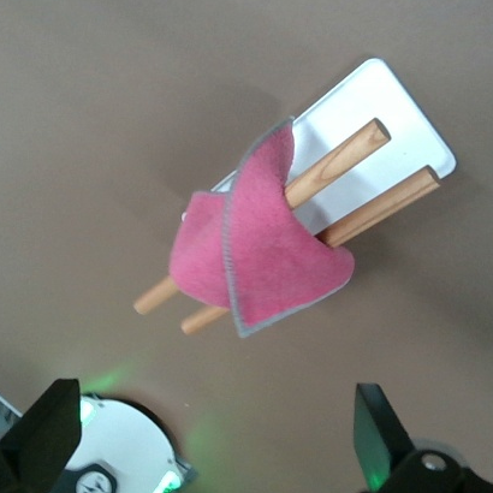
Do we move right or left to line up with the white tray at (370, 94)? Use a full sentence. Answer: To center on the white tray at (370, 94), the arm must translate right.
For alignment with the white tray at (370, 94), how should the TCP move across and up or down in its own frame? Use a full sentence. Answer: Aligning the claw with the white tray at (370, 94) in the tool frame takes 104 mm to the right and 150 mm up.
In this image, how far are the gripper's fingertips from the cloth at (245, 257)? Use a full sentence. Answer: The cloth at (245, 257) is located 142 mm from the end effector's fingertips.
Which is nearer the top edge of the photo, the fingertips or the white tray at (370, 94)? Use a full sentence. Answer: The white tray at (370, 94) is nearer the top of the photo than the fingertips.
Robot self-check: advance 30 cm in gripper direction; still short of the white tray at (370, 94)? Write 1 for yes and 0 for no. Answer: 0
